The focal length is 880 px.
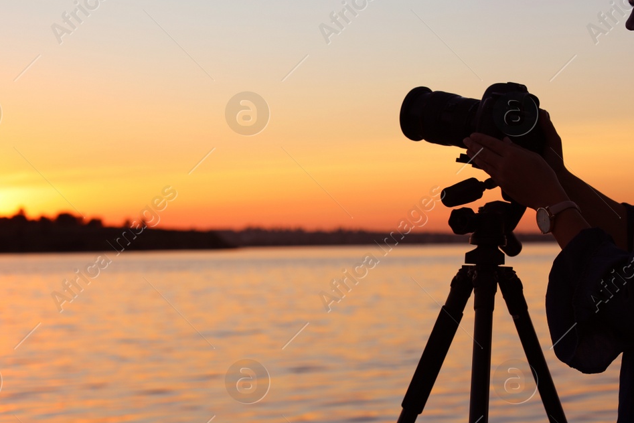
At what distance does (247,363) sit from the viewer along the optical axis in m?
9.72

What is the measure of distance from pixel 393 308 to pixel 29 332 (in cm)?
644

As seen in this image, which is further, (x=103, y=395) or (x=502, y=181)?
(x=103, y=395)

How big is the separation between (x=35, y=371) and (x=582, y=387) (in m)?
5.75

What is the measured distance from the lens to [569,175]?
1.92m

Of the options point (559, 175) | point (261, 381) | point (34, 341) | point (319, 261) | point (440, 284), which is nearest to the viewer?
point (559, 175)

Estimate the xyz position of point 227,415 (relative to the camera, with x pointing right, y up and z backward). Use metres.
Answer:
(-0.70, -1.61, -6.92)

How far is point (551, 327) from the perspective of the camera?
153cm

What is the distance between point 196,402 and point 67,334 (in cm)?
644

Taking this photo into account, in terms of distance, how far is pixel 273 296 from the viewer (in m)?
20.8

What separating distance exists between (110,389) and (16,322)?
7870 millimetres

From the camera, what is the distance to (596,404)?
684cm

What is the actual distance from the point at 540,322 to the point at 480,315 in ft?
39.4

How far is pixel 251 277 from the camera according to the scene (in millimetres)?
31765

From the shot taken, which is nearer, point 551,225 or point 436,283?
point 551,225

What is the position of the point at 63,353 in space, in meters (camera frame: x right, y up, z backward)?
(-3.11, -1.75, -11.02)

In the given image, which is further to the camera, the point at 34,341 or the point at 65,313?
the point at 65,313

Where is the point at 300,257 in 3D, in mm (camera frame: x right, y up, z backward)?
(-1402, -4120, -78777)

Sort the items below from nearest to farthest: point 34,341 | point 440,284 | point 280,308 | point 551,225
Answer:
point 551,225 → point 34,341 → point 280,308 → point 440,284

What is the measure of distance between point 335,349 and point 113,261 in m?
45.7

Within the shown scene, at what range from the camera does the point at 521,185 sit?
166 centimetres

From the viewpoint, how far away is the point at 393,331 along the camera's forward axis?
12.4 metres

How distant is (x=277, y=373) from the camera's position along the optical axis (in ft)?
29.1
